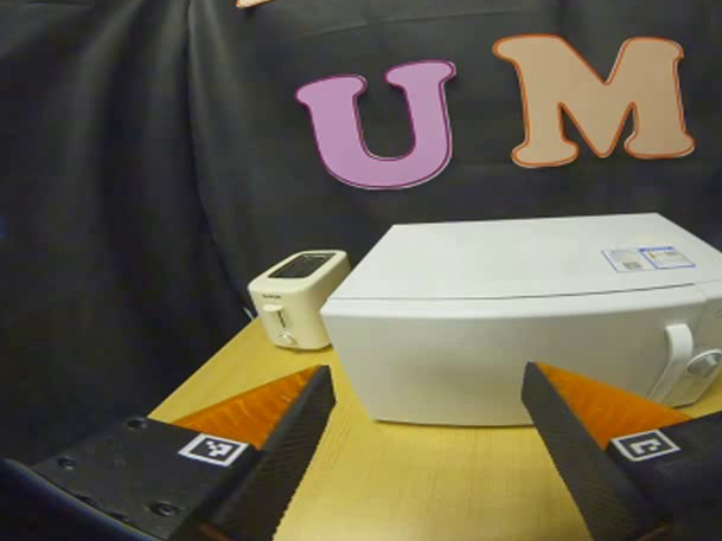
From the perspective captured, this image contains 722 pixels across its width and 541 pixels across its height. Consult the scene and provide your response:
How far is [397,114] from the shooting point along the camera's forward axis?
61.6 centimetres

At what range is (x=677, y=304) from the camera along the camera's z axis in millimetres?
216

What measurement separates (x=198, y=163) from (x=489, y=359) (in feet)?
2.596

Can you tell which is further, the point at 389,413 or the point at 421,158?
the point at 421,158

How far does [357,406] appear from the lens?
1.626 feet

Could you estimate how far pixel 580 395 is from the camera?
0.107m

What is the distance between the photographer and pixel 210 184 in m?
0.798

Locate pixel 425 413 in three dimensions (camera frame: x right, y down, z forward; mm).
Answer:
(61, 173, 369)

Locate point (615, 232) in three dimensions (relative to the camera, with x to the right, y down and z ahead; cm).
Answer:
(29.5, -4.4, 36.6)

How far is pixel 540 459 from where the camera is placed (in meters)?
0.331

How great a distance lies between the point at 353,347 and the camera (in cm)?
32.7

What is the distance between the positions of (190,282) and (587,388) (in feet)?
2.844

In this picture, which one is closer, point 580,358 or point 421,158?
point 580,358

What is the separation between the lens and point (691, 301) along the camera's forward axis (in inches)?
8.29

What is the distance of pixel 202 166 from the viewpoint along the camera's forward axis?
2.615 ft

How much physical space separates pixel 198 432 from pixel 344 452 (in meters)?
0.393

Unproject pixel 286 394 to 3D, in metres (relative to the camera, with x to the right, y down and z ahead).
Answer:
(-0.028, 0.051, 0.129)

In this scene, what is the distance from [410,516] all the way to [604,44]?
806 millimetres

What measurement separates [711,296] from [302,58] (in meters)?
0.767

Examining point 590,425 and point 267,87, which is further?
point 267,87

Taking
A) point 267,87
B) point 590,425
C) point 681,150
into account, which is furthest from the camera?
point 267,87

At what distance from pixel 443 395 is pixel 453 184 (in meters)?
0.439

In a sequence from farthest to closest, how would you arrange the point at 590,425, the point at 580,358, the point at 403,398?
the point at 403,398 → the point at 580,358 → the point at 590,425
